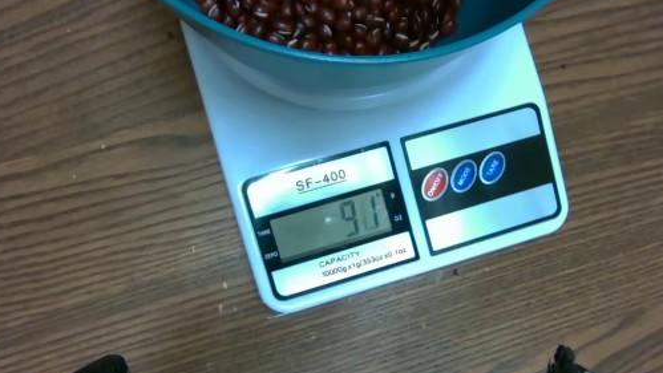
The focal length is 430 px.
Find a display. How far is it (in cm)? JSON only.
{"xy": [346, 221], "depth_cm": 19.5}
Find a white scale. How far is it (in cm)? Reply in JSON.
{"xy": [392, 183], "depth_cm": 19.6}
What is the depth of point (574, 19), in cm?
22.9
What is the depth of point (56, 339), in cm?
19.7
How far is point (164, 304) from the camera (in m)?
0.202
